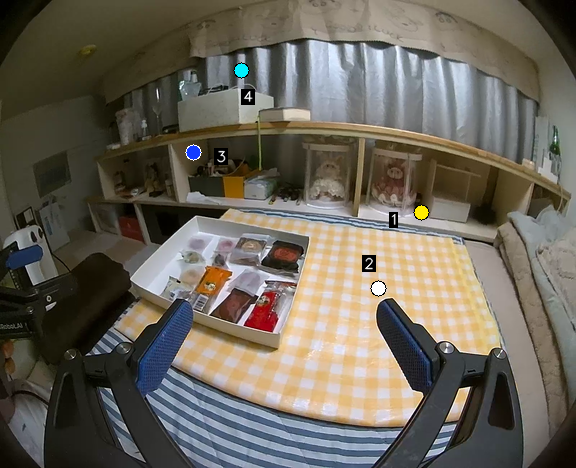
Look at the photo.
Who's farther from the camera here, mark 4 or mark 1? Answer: mark 4
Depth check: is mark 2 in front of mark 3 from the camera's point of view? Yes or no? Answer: Yes.
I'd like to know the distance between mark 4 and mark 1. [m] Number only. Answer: 0.954
